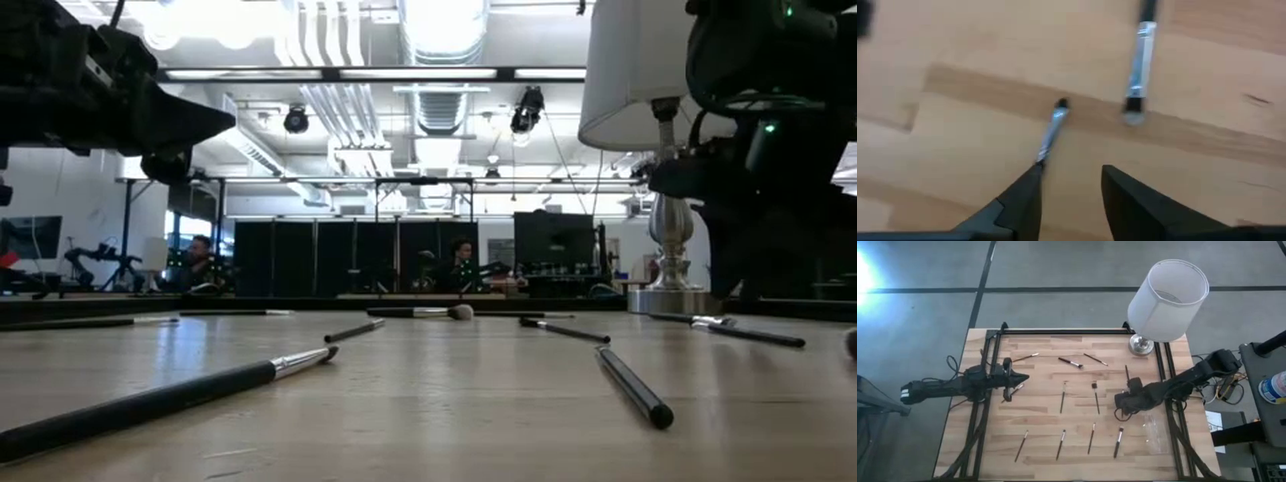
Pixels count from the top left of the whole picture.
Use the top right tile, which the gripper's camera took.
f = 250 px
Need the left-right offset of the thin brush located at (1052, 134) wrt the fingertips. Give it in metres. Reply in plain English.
The left-right offset of the thin brush located at (1052, 134) with respect to the end effector is 0.011 m to the left.
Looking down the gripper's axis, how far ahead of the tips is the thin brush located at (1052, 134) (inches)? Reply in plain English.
The thin brush located at (1052, 134) lies ahead of the gripper tips, along the gripper axis, by 1.4 in.
